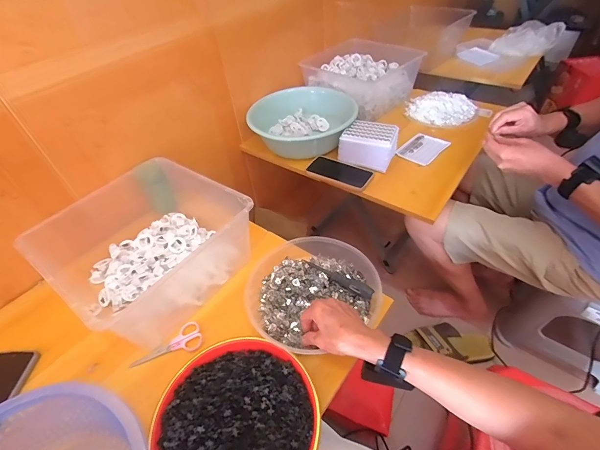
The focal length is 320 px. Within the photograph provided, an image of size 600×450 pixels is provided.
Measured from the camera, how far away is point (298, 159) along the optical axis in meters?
0.893

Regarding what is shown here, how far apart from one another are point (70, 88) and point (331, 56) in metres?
0.804

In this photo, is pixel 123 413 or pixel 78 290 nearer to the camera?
pixel 123 413

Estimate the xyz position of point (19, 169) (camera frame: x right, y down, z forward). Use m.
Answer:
(-0.496, -0.098, 0.559)

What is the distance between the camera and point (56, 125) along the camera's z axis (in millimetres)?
576

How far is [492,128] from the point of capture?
71.9 cm

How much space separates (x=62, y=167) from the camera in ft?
1.999

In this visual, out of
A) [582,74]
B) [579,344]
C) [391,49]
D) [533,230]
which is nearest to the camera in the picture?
[533,230]

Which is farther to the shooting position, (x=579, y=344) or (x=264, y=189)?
(x=264, y=189)

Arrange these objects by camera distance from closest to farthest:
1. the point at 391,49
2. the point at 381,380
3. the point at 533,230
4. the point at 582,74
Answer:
1. the point at 381,380
2. the point at 533,230
3. the point at 391,49
4. the point at 582,74

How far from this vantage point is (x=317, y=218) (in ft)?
4.143

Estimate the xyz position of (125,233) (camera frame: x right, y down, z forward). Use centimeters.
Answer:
(-38.8, 1.9, 70.2)

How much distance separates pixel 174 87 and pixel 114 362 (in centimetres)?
60.1

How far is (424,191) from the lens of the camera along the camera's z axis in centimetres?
91.7

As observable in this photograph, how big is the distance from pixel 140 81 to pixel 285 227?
0.614m

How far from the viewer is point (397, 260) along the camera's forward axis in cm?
114.8

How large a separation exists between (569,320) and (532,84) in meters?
1.399

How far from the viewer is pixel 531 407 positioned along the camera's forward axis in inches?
12.33

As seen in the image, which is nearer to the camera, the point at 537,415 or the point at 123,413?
the point at 537,415

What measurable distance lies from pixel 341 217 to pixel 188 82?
713 millimetres

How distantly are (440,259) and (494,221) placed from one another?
174mm

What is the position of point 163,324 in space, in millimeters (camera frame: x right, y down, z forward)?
(-234, 170, 541)

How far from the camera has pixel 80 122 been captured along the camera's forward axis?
0.608 m
